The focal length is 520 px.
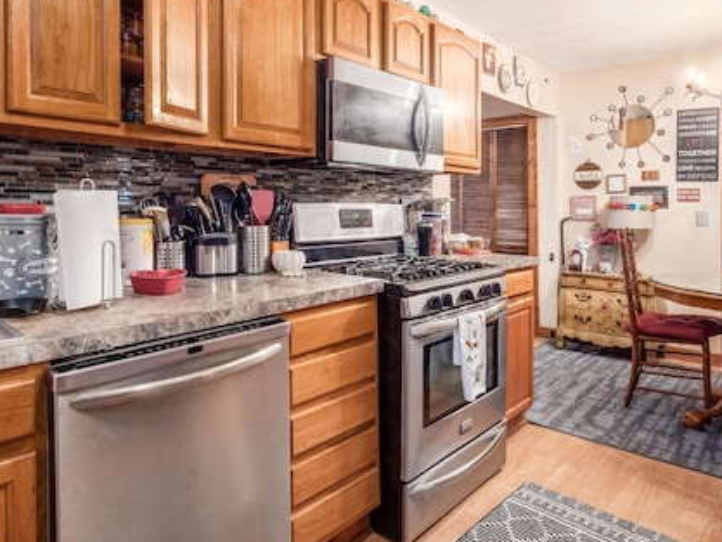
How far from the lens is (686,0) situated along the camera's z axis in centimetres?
308

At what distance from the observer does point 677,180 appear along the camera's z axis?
4.28m

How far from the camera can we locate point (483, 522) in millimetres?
2108

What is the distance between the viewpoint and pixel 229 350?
139 cm

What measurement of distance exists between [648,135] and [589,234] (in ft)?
3.15

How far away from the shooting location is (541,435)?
114 inches

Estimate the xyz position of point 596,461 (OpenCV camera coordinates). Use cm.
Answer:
(113, 90, 260)

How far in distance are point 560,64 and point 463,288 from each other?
3.32 meters

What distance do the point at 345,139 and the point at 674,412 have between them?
2.57 meters

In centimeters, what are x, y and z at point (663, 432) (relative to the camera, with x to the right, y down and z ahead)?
(163, 85, 291)

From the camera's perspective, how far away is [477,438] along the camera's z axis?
2281 millimetres

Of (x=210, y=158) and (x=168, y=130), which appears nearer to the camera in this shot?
(x=168, y=130)

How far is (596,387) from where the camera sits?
362 centimetres

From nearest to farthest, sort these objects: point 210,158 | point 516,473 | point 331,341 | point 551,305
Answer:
point 331,341, point 210,158, point 516,473, point 551,305

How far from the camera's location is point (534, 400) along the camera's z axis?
3318mm

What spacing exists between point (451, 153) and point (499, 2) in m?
1.10

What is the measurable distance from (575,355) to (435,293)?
288 centimetres

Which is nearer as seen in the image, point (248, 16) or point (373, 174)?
point (248, 16)

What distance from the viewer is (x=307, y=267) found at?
2332 millimetres

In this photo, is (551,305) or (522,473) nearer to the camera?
(522,473)

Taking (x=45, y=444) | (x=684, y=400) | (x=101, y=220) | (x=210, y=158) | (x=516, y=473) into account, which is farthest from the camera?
(x=684, y=400)

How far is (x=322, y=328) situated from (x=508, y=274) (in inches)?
50.9

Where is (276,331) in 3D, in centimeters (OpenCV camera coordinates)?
(-24, 17, 151)
